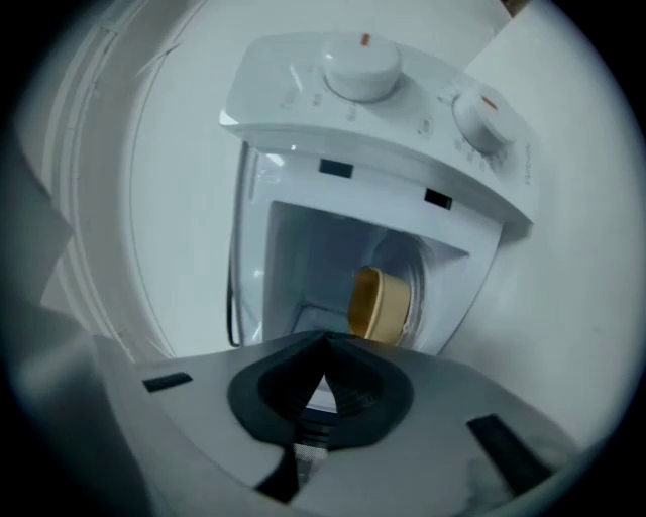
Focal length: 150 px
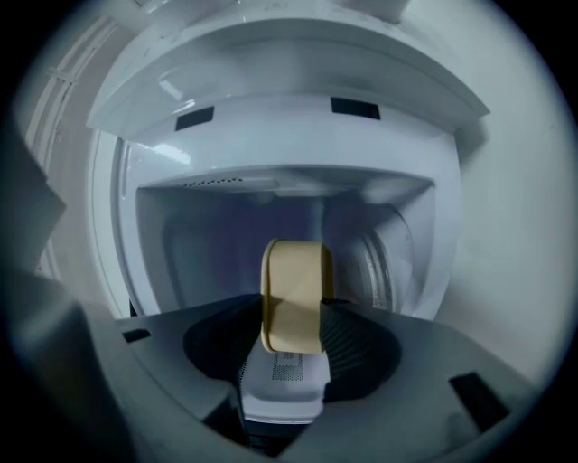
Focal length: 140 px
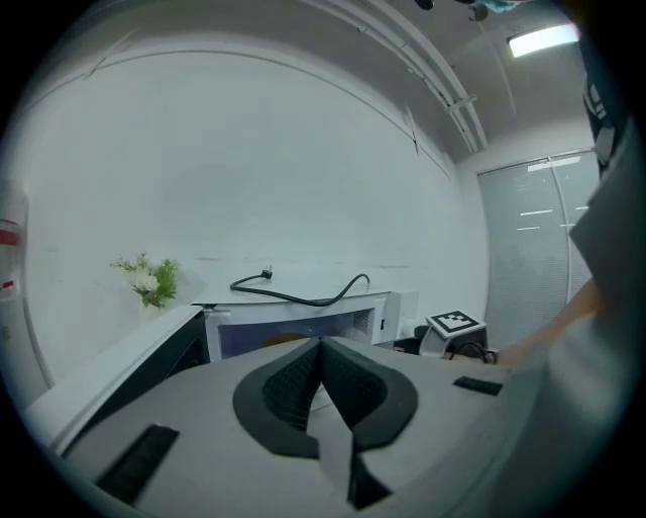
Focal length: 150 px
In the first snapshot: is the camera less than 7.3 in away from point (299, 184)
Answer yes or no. yes
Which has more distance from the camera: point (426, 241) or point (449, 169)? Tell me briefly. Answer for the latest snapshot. When point (449, 169) and point (426, 241) are compared by camera distance, the farther is point (449, 169).
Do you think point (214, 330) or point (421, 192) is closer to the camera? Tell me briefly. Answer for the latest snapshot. Of point (214, 330) and point (421, 192), the lower depth value goes to point (214, 330).
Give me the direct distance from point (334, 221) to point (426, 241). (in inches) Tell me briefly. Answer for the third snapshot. Taking depth into account, point (334, 221) and point (426, 241) are 34.2 in apart.
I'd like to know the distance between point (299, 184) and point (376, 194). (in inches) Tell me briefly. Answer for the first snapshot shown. In the real scene, point (299, 184) and point (376, 194) are separated by 2.5 in, point to point.
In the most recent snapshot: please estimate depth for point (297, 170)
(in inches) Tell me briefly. Point (297, 170) is at a depth of 23.0 in.
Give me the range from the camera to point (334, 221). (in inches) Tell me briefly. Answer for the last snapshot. The range from the camera to point (334, 221) is 25.6 in.
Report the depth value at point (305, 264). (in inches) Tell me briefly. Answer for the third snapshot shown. Point (305, 264) is at a depth of 22.7 in.
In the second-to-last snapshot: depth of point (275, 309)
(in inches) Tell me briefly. The depth of point (275, 309) is 3.7 in.
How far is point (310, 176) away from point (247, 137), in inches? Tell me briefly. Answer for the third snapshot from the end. distance from point (310, 176) to point (247, 137) is roughly 2.6 in
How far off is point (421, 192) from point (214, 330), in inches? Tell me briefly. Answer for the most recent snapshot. The actual distance between point (214, 330) and point (421, 192) is close to 58.4 in.
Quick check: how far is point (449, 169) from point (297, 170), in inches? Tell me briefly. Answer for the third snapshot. From point (449, 169) to point (297, 170) it is 98.8 in.
